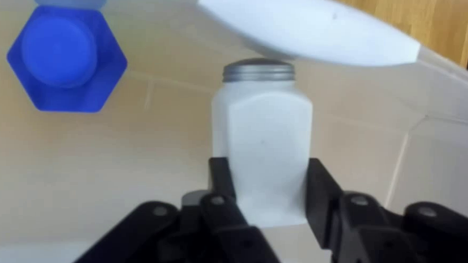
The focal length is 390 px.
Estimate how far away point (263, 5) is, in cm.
12.0
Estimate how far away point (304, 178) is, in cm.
15.8
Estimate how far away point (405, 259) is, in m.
0.091
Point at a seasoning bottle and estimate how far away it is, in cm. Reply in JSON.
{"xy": [268, 141], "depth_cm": 15.2}
